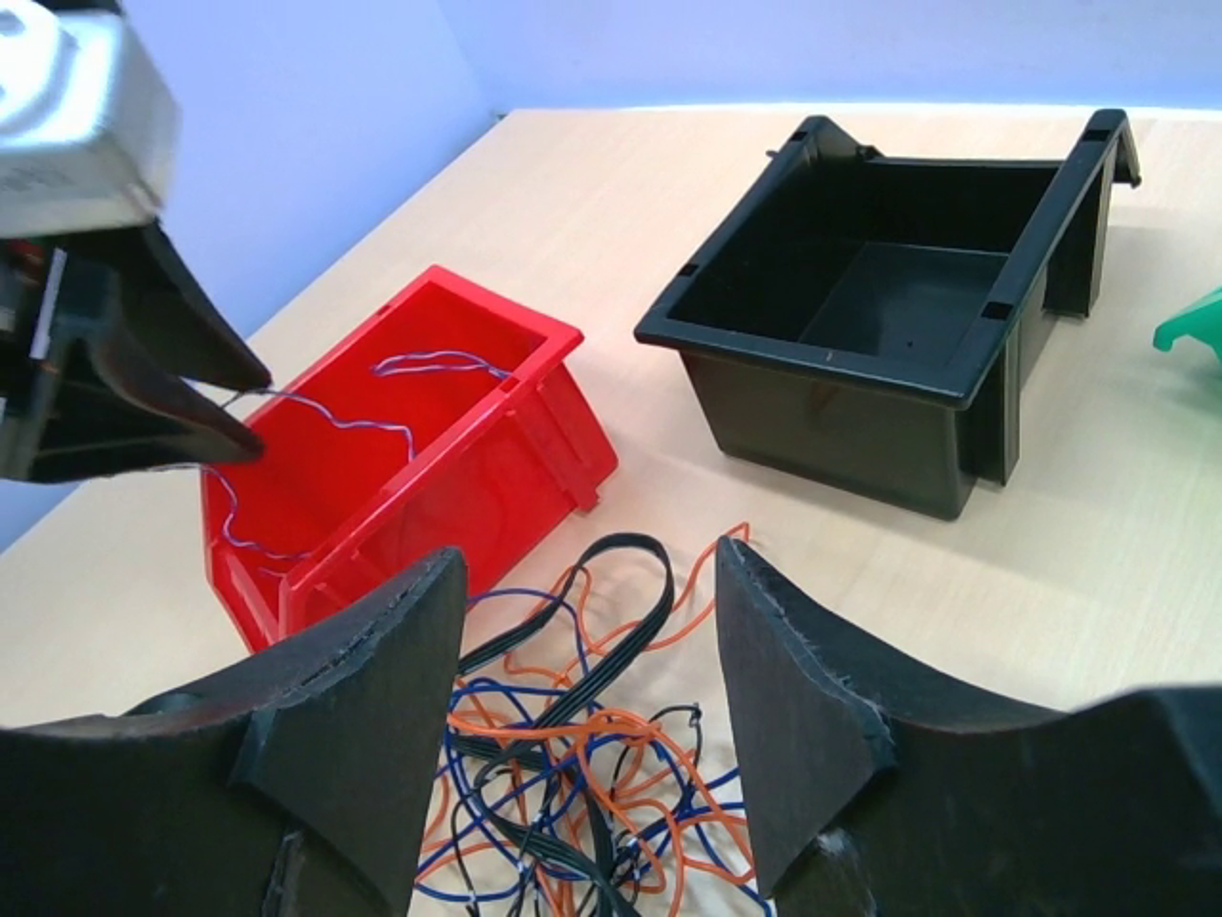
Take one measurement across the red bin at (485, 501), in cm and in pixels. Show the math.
True size ≈ 13.0 cm
Opposite edges: (315, 364), (491, 587)
Size in the image = √((491 - 315)² + (587 - 364)²) = 284 px
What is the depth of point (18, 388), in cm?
21.7
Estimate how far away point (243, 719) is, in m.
0.064
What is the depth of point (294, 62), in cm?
58.9
